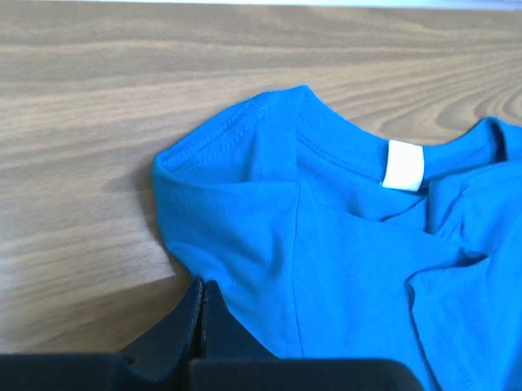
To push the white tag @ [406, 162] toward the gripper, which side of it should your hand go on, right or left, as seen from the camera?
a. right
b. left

a

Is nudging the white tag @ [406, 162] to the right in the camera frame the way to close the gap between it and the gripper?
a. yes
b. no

b

